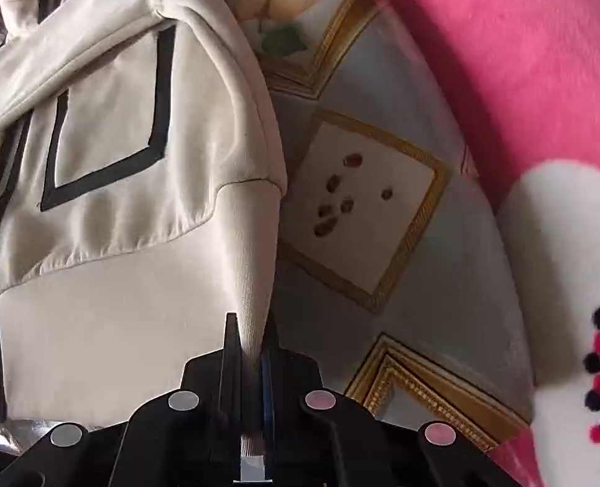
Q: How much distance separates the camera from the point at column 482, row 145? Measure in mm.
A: 166 mm.
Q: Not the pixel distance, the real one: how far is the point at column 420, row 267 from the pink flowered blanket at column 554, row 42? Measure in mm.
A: 125 mm.
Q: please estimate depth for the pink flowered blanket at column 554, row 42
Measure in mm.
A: 129 mm.
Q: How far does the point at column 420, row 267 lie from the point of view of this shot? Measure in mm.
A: 137 mm.
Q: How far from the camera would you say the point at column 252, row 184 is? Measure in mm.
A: 135 mm.
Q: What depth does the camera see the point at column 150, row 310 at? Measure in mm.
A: 157 mm.
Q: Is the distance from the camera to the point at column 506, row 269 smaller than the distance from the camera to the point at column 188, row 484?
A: No.
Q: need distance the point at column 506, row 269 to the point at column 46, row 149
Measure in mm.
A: 289 mm.
